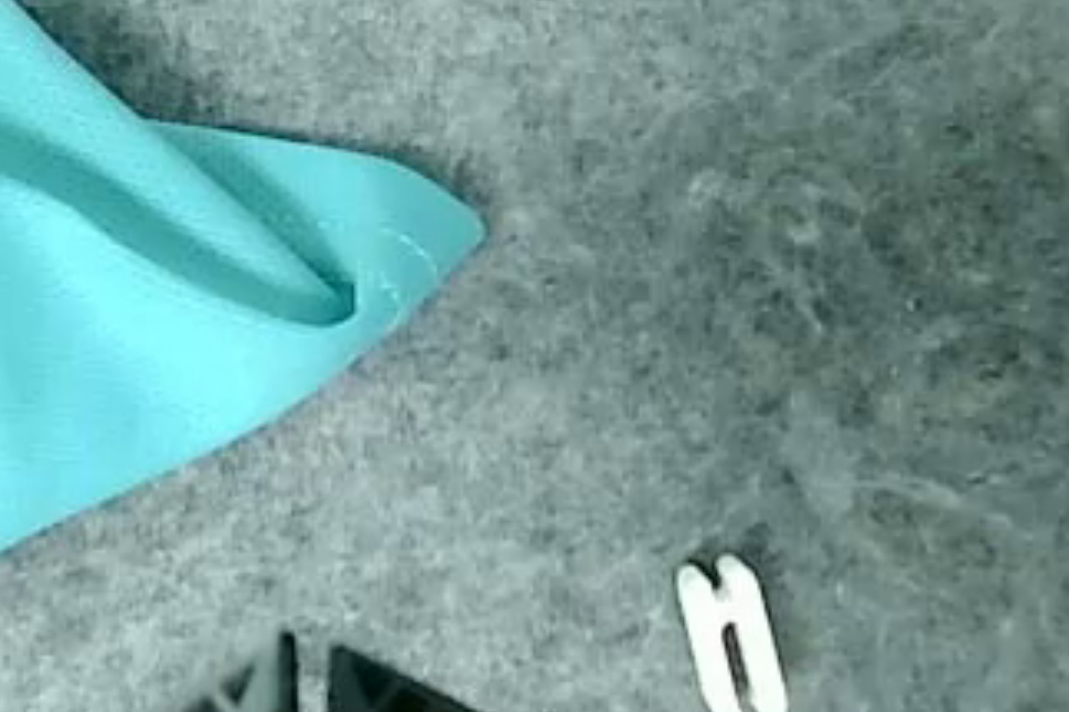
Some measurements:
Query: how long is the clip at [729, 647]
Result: ~19 mm.
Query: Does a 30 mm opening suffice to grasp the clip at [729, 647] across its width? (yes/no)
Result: Yes.
